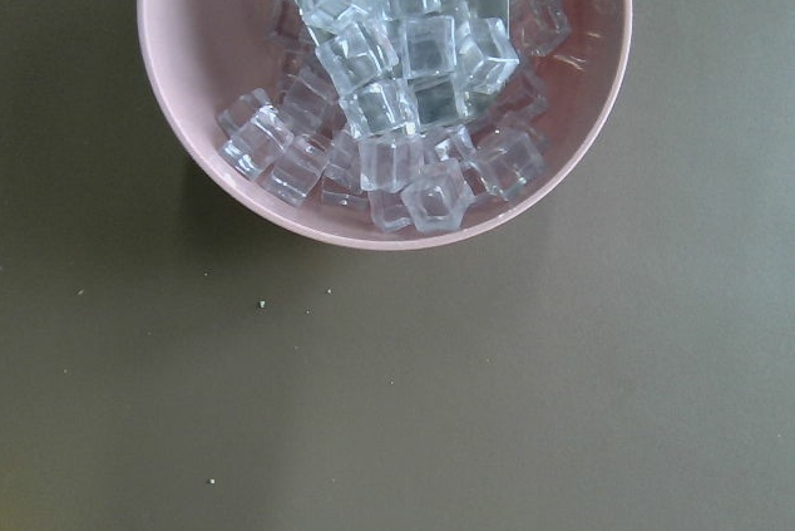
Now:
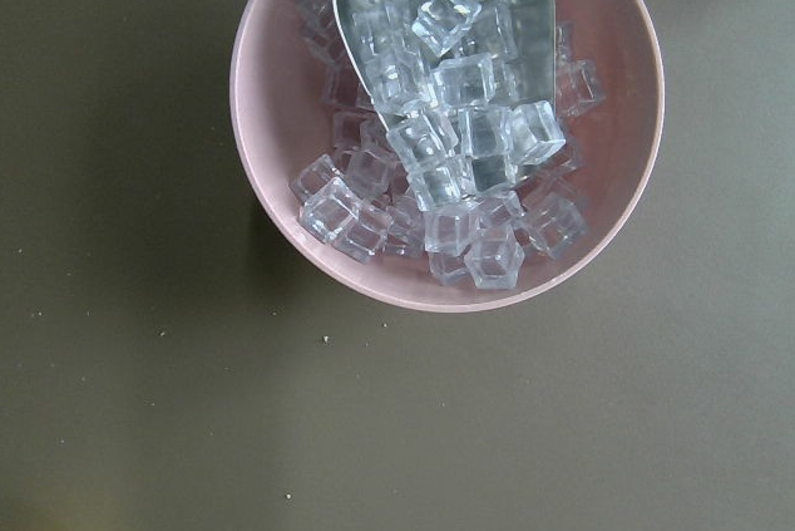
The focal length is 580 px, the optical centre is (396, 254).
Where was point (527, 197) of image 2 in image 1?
[482, 140]
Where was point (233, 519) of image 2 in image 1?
[150, 505]
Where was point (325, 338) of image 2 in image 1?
[261, 303]
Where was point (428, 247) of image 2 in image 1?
[364, 186]
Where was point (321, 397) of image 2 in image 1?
[255, 370]
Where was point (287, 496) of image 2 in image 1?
[211, 481]
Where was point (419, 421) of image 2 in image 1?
[365, 400]
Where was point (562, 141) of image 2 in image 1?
[515, 61]
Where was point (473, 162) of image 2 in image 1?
[416, 88]
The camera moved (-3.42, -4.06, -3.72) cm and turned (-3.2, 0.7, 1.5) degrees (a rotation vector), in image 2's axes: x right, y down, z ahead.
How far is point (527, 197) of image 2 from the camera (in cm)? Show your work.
In image 1: (482, 140)
Lens distortion: small
Corrected for the turn = (482, 140) rotated by (3.2, -0.7, -1.5) degrees = (472, 104)
Parallax in y = 104 − 197 = -93 px
Pixels from centre = 104 − 254 = -150 px
Depth = (focal length × move down − pixels from centre × move ahead) ÷ parallax = (580 × (-4.06) − (-150) × (-3.72)) ÷ (-93) = (-2354.8 − 558) ÷ (-93) = -2912.8 ÷ (-93) = 31.3 cm
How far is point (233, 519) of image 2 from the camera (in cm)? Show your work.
In image 1: (150, 505)
Lens distortion: small
Corrected for the turn = (150, 505) rotated by (3.2, -0.7, -1.5) degrees = (153, 475)
Parallax in x = 153 − 233 = -80 px
Pixels from centre = 153 − 396 = -243 px
Depth = (focal length × move right − pixels from centre × move ahead) ÷ parallax = (580 × (-3.42) − (-243) × (-3.72)) ÷ (-80) = (-1983.6 − 903.96) ÷ (-80) = -2887.56 ÷ (-80) = 36.1 cm
